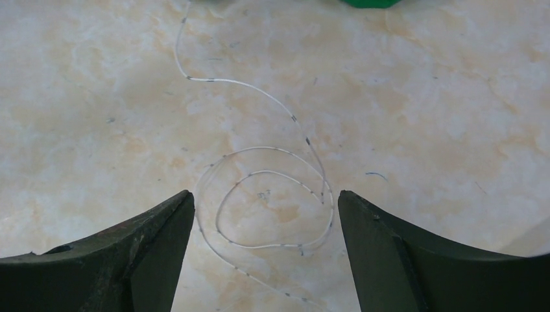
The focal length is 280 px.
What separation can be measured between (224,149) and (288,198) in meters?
0.07

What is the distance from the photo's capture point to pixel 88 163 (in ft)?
0.89

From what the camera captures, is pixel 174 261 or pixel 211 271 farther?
pixel 211 271

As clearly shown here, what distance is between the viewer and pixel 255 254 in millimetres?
241

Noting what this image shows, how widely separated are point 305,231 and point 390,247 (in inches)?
6.23

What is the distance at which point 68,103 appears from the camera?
287 millimetres

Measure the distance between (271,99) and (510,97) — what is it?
215mm

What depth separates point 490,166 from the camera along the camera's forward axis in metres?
0.24

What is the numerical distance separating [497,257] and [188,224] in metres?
0.12

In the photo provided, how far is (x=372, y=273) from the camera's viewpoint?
0.336 ft

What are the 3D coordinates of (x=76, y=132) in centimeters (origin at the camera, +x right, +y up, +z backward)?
(-20.0, 2.6, -27.9)

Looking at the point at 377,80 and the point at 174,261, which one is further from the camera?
the point at 377,80

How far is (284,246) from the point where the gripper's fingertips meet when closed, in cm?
10.7

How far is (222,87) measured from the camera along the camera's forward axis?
0.902ft

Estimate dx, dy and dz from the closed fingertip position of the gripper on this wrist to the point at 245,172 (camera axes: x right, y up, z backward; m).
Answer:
(-0.023, 0.007, -0.107)

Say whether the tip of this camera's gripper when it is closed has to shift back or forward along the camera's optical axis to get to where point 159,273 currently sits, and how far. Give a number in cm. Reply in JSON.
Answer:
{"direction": "back", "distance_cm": 4.6}

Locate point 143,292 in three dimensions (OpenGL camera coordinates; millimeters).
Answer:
(-43, -44, -90)

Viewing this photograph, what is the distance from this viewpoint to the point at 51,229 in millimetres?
261

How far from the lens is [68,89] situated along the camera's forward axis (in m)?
0.29

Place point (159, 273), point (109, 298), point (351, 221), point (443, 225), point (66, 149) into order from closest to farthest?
point (109, 298) → point (159, 273) → point (351, 221) → point (443, 225) → point (66, 149)

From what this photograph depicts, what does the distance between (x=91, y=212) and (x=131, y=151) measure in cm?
6.6

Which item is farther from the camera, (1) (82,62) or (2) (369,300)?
(1) (82,62)

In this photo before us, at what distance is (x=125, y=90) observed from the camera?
284mm

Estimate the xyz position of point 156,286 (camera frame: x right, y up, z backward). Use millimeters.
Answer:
(-43, -46, -100)

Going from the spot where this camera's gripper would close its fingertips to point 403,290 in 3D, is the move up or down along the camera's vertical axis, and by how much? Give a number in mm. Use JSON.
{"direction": "down", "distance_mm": 17}

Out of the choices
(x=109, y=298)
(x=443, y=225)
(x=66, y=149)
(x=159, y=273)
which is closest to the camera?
(x=109, y=298)

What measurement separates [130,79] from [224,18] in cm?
11.6
